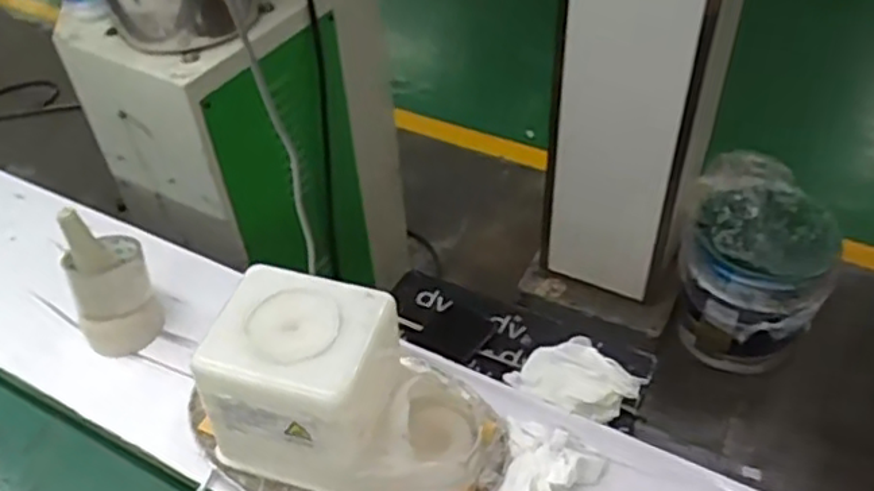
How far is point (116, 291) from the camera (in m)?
0.819
